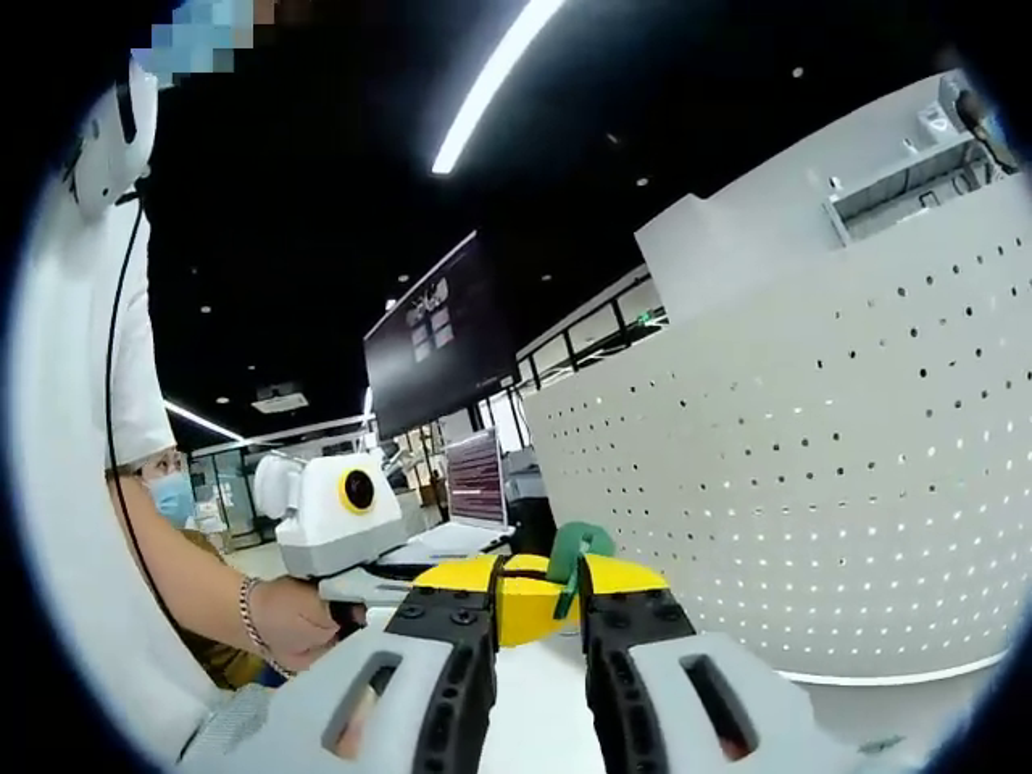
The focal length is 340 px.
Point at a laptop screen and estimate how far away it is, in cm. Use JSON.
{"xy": [476, 479], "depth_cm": 85.2}
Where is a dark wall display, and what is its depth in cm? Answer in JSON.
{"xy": [436, 332], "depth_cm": 77.7}
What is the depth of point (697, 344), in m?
0.26
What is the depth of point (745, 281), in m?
2.17
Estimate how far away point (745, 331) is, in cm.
21.8
